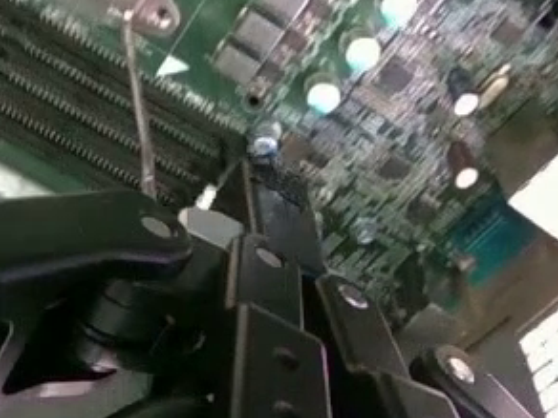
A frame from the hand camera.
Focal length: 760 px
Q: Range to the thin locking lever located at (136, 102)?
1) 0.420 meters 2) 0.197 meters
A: 2
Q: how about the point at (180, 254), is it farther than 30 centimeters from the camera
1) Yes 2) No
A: 2
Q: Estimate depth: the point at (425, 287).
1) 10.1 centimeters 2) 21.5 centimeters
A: 2
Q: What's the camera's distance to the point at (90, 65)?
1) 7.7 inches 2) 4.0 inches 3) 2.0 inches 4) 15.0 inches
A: 1
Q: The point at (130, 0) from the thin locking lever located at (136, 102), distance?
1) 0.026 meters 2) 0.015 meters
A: 1
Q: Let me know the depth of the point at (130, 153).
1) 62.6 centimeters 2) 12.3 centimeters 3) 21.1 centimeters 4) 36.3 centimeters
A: 3
